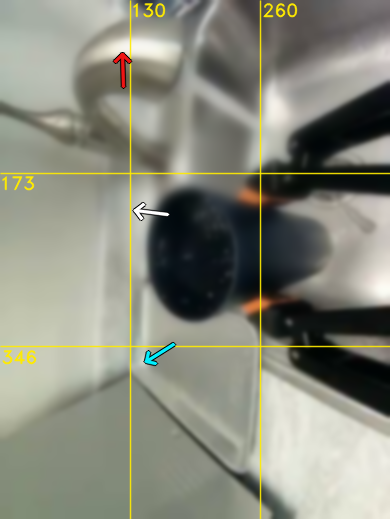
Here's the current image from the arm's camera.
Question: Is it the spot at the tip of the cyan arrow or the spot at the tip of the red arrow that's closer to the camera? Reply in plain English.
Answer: It's the spot at the tip of the red arrow.

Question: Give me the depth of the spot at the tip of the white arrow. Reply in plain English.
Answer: Looks like 44.0 cm.

